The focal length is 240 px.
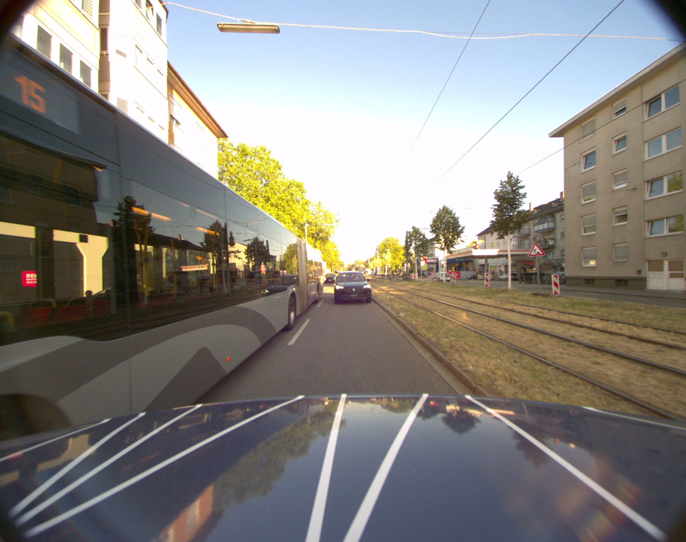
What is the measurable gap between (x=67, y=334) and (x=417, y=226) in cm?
3584

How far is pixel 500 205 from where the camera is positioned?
15.3m

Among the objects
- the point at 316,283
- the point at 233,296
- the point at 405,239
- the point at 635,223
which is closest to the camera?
the point at 233,296

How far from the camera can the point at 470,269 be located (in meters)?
75.1

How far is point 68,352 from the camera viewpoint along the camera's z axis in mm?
2709

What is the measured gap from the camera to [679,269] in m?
15.0

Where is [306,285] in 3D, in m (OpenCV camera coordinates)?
(-1.46, 0.46, 9.22)

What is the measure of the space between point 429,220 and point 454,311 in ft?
55.1

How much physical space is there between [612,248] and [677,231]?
3158 millimetres

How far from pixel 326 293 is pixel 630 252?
73.2 feet

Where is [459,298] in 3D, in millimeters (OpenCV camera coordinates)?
(6751, 1438, 14120)

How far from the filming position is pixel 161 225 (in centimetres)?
425

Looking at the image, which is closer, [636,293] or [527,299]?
[527,299]

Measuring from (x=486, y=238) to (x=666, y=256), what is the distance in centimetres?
4983

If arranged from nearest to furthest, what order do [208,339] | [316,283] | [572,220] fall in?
[208,339]
[316,283]
[572,220]

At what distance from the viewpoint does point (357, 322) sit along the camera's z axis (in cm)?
799

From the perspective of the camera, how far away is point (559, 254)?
40.0 metres

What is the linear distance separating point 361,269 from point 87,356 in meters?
57.6

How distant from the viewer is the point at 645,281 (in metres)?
16.5

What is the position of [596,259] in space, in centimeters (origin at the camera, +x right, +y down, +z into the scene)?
(2054, -115, 1961)

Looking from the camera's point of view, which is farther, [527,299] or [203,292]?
[527,299]

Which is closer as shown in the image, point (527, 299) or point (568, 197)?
point (527, 299)

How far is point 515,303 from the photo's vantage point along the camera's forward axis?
37.0 feet
